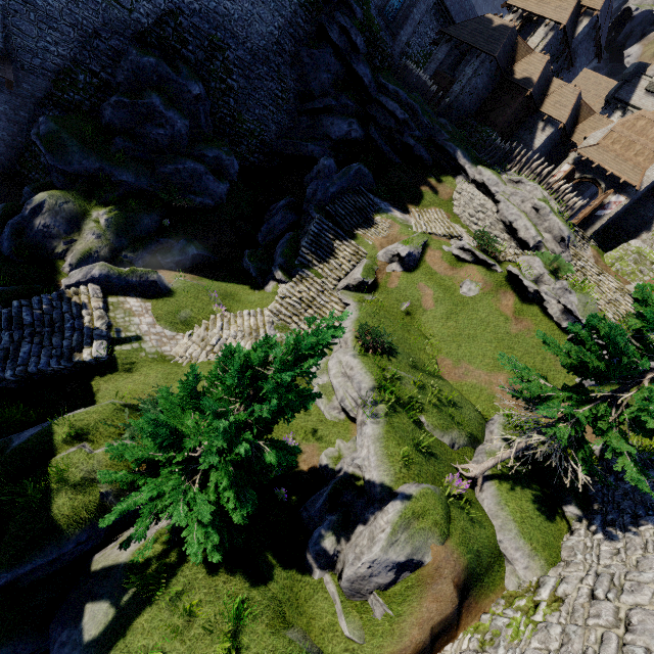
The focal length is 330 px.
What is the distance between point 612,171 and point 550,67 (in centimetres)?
1201

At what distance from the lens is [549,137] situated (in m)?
30.4

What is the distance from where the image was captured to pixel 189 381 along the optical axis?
7.12 metres

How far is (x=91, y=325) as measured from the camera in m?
13.0

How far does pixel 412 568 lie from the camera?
7.88 meters

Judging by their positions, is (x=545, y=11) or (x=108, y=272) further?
(x=545, y=11)

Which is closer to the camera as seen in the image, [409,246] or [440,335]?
[440,335]

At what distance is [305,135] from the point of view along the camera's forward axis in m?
26.0

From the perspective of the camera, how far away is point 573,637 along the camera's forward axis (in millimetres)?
6414

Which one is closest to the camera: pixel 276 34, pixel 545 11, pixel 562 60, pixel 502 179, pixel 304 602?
pixel 304 602

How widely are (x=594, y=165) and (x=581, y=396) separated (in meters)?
28.4

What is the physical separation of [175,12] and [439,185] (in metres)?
20.9

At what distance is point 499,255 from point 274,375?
796 inches

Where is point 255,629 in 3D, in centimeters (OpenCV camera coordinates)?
(-161, 685, 739)

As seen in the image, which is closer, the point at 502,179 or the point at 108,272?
the point at 108,272

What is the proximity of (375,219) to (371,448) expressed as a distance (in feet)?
58.3

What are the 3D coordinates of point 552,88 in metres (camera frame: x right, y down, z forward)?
(21.20, -22.45, 30.77)

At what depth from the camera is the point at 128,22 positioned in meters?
17.9

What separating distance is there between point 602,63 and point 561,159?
60.2m

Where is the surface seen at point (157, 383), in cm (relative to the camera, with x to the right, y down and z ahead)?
(-635, 213, 1228)

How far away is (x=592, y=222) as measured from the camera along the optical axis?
27.9 m

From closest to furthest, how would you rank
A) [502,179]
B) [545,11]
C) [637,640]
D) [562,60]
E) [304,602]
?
[637,640], [304,602], [502,179], [545,11], [562,60]

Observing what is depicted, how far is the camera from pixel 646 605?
6434 mm
